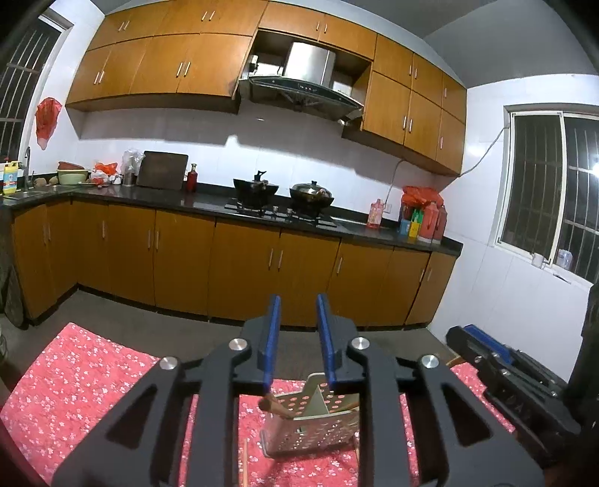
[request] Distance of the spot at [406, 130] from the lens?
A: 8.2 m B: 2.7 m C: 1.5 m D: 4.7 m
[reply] C
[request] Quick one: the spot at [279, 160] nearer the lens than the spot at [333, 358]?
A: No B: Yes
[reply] A
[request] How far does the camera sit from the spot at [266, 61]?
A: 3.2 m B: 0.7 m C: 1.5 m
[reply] C
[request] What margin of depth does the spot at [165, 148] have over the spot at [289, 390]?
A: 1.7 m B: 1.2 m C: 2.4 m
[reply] B
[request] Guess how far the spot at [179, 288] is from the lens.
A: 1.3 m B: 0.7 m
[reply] A
